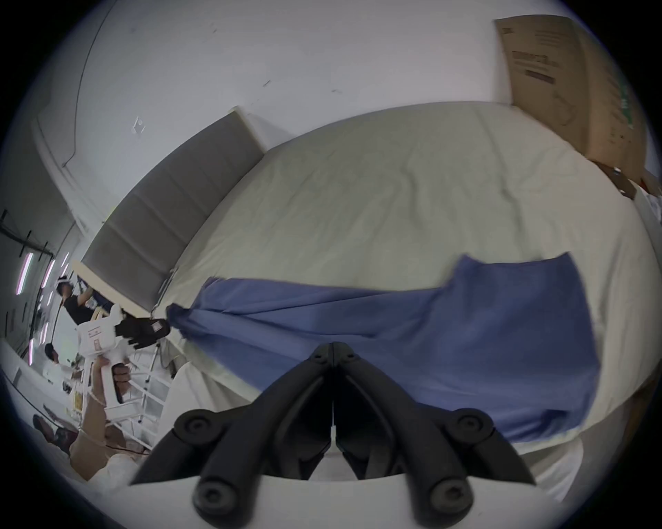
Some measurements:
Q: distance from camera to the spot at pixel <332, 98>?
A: It's about 30.9 in away.
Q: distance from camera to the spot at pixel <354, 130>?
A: It's about 26.0 in away.
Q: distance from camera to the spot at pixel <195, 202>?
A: It's about 27.8 in away.
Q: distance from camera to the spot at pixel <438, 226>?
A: It's about 10.0 in away.
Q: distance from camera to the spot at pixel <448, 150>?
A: It's about 14.0 in away.
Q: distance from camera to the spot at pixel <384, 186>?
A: It's about 14.0 in away.
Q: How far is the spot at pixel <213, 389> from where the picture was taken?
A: 10.6 in, roughly.
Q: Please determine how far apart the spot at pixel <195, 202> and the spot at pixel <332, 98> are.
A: Estimated: 33.8 in.
